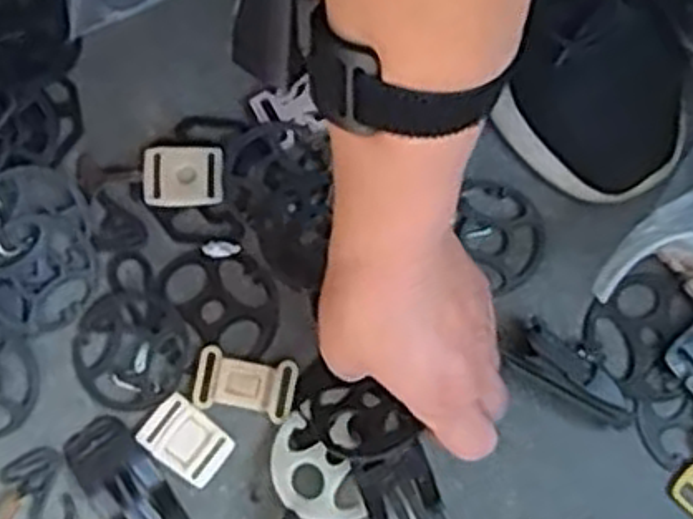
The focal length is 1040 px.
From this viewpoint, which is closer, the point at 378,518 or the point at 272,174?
the point at 378,518

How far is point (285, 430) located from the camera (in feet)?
1.66

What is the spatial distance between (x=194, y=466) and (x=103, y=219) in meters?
0.13

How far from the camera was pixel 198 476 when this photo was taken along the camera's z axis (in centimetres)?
50.7

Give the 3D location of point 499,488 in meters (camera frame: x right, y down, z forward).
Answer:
(0.075, 0.112, 0.513)

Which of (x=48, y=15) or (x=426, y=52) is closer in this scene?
(x=426, y=52)

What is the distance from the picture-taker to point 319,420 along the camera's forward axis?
1.642ft

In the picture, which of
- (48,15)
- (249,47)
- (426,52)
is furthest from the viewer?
(48,15)

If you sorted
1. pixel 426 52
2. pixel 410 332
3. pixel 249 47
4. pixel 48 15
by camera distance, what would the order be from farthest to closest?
1. pixel 48 15
2. pixel 410 332
3. pixel 249 47
4. pixel 426 52

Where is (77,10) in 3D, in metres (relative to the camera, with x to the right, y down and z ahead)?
(-0.143, -0.132, 0.543)

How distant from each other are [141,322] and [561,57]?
24.4 centimetres

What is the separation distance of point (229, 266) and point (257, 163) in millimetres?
55

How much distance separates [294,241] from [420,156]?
17.5 centimetres

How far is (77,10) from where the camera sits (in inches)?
21.38

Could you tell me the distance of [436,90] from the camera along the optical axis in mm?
340

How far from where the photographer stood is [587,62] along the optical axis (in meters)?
0.50

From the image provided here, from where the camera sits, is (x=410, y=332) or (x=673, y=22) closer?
(x=410, y=332)

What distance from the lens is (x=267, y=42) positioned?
383 millimetres

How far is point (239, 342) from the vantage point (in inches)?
20.48

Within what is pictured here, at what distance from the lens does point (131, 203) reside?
534 millimetres

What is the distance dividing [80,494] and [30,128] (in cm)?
18.9

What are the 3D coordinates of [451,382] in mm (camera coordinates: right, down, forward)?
(45, 52, 441)
